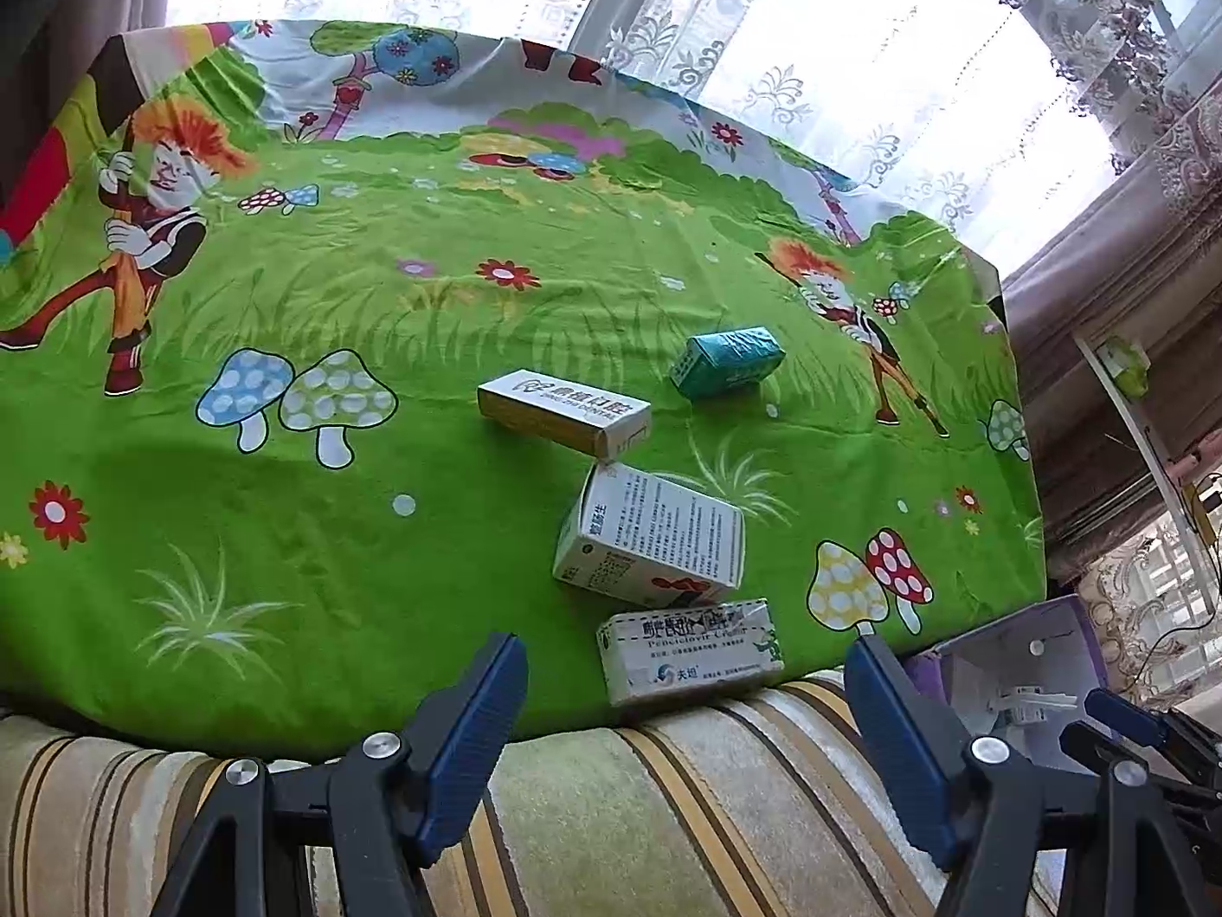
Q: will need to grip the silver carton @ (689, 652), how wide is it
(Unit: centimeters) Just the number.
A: 3
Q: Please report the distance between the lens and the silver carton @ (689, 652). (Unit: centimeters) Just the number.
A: 20
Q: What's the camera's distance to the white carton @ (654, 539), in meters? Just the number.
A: 0.20
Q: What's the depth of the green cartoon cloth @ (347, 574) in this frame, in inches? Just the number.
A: 7
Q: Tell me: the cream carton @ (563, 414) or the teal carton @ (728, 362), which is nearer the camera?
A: cream carton
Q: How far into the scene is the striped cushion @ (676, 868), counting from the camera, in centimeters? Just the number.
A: 12
